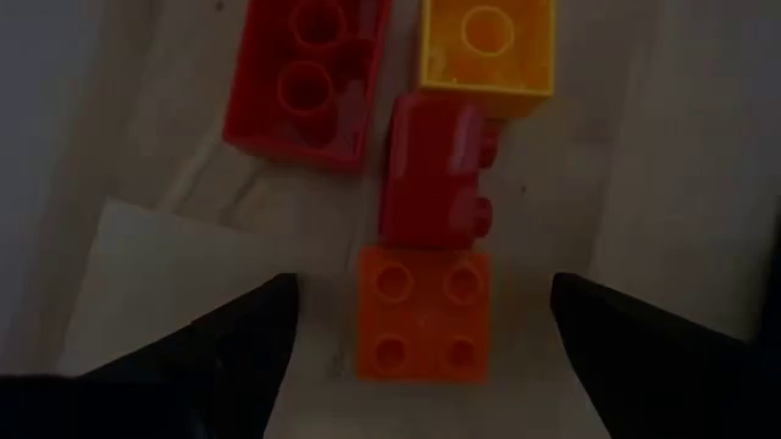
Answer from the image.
1. How should the TCP move vertically in its camera image, up or down, to point straight at the red block at (435, 173)?
Up.
2. What is the distance between the camera and the red block at (435, 173)?
7.6 centimeters.
